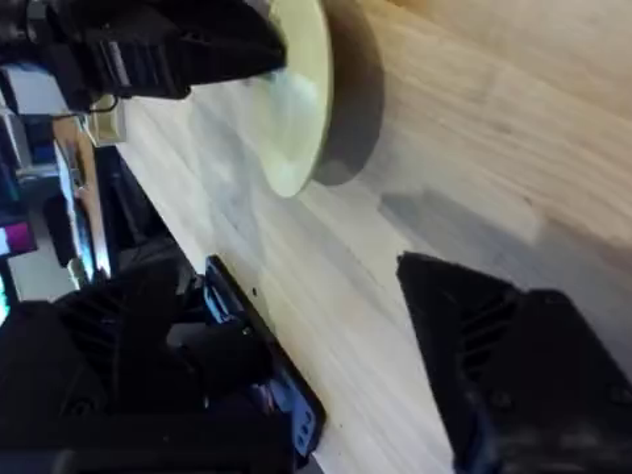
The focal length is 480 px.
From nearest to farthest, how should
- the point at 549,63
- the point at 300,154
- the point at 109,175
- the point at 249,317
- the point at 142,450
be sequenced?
the point at 142,450 < the point at 549,63 < the point at 300,154 < the point at 249,317 < the point at 109,175

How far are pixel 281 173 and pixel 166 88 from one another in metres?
0.083

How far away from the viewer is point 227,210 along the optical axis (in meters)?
0.433

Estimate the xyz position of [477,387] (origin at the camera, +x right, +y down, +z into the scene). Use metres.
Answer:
(0.049, 0.046, 0.150)

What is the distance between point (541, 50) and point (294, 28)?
0.452 feet

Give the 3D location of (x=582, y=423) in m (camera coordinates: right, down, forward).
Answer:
(0.074, 0.052, 0.139)

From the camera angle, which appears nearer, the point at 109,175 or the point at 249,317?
the point at 249,317

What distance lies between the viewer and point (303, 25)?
249 millimetres

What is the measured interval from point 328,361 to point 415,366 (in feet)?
0.314

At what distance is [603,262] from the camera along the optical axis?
0.172 metres

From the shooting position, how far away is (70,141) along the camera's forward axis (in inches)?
58.38

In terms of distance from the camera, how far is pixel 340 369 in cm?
34.2

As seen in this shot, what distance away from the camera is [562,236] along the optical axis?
18.1cm

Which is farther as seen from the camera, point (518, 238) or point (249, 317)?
point (249, 317)

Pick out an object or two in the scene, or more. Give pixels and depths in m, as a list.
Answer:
- tilted plate (299, 92): 0.270 m

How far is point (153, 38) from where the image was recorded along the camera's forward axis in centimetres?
24.5

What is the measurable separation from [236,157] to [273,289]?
0.113 metres

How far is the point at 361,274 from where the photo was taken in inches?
11.42
